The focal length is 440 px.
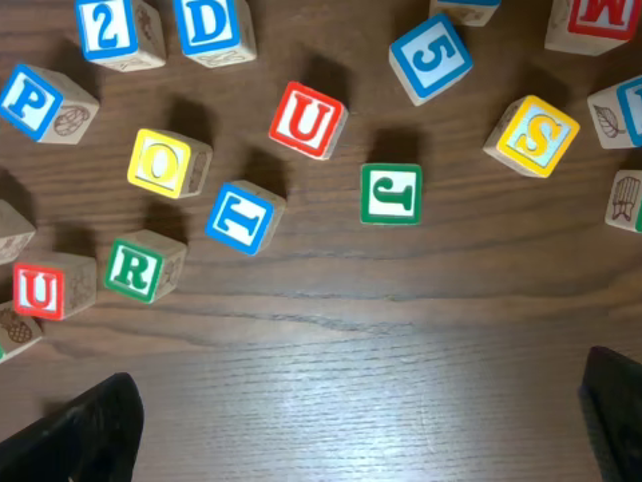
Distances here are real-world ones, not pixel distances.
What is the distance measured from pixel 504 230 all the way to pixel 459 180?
39 mm

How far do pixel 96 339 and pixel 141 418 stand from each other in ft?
0.715

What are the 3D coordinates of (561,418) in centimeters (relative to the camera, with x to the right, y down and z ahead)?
(14.6, 10.8, 25.4)

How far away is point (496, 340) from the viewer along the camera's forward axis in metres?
0.251

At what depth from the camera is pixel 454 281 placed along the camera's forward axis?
249mm

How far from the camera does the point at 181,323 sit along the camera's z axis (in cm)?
27.9

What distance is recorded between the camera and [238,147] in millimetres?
253

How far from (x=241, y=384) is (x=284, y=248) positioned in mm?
94

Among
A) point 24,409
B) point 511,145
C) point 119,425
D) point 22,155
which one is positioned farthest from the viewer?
point 24,409

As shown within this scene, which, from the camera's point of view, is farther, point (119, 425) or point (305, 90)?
point (305, 90)

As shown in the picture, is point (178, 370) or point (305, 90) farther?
point (178, 370)

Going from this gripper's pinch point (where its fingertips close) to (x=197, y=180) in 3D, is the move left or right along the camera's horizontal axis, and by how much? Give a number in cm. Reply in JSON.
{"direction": "left", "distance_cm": 7.5}

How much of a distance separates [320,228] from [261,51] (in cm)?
10.4

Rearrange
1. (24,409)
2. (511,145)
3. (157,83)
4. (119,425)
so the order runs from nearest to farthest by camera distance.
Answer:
(119,425) < (511,145) < (157,83) < (24,409)

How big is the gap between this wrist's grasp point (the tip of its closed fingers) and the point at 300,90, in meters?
0.161

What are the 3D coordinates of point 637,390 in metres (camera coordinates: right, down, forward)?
(0.056, 0.027, 0.074)

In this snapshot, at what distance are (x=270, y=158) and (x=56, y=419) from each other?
19.3cm

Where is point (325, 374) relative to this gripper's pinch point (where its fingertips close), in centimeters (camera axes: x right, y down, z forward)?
(-0.2, 4.8, 17.6)

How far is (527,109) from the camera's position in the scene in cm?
19.9

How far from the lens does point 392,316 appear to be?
258 mm

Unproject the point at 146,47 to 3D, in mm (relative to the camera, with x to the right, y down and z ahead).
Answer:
(-90, -100, 228)

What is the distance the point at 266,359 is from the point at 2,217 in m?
0.179

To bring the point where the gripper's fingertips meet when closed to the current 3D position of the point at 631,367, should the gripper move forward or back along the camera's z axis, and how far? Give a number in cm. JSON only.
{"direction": "back", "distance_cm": 1.8}

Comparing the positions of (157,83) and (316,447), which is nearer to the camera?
(157,83)

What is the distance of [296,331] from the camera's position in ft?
0.881

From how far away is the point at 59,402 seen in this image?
30.3 cm

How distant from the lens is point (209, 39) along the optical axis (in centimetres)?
21.6
